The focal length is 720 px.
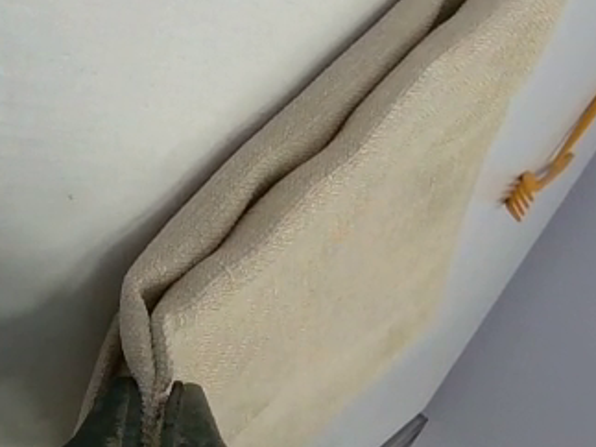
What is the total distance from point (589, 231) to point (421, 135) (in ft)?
2.022

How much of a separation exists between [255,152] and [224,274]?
0.028 m

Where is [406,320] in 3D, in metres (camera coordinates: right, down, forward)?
(0.056, 0.051, 0.385)

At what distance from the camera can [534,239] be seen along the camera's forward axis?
0.764m

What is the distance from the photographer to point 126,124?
0.129 metres

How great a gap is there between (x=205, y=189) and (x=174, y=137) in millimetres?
18

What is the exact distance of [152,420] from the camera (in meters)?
0.114

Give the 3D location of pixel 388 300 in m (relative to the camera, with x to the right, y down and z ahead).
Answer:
(0.040, 0.035, 0.332)

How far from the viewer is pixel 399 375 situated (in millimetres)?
566

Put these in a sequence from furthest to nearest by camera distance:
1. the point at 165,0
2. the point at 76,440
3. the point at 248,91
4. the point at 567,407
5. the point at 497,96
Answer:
the point at 567,407
the point at 497,96
the point at 248,91
the point at 165,0
the point at 76,440

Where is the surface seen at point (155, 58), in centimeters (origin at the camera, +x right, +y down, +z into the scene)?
(-2.5, -2.8, 12.7)

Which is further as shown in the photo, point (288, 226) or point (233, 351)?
point (233, 351)

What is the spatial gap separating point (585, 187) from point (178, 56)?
0.720 m

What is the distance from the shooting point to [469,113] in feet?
0.822

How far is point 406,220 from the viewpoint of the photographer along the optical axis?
0.280 metres

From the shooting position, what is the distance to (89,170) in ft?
0.416

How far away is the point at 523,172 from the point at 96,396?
15.29 inches

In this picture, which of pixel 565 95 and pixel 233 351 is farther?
pixel 565 95

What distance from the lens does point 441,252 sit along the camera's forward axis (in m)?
0.357

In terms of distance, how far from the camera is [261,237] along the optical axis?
16.5 centimetres

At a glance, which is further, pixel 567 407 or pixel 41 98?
pixel 567 407

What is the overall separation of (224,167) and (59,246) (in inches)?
1.80

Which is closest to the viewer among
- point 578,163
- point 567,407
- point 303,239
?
point 303,239
